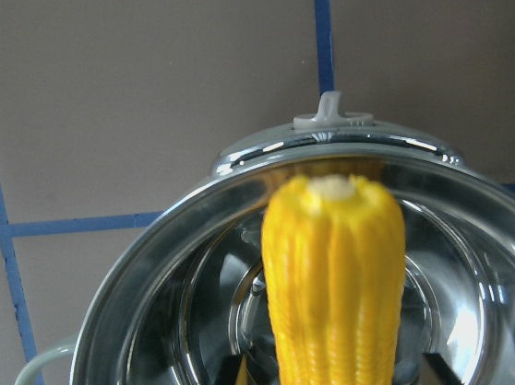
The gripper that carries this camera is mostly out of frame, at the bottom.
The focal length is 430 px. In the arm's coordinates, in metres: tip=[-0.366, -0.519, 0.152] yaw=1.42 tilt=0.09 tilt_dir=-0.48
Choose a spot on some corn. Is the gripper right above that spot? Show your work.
Corn: pixel (333, 239)
Going straight down, the gripper lands at: (330, 374)
Error right in the picture ≈ 0.001 m
Error up in the picture ≈ 0.055 m
Picture right, in the arm's axes = (cos(yaw), sin(yaw)) = (cos(1.42), sin(1.42)) = (0.150, 0.989)
Picture up, in the arm's axes = (-sin(yaw), cos(yaw)) = (-0.989, 0.150)
Move = error right · picture right + error up · picture up = 0.001 · (0.150, 0.989) + 0.055 · (-0.989, 0.150) = (-0.054, 0.009) m
Target = tip + move = (-0.366, -0.519) + (-0.054, 0.009) = (-0.420, -0.510) m
Distance to move = √((-0.054)² + 0.009²) = 0.055 m
Lined up (within 0.02 m)? 0.055 ≥ 0.02, so no
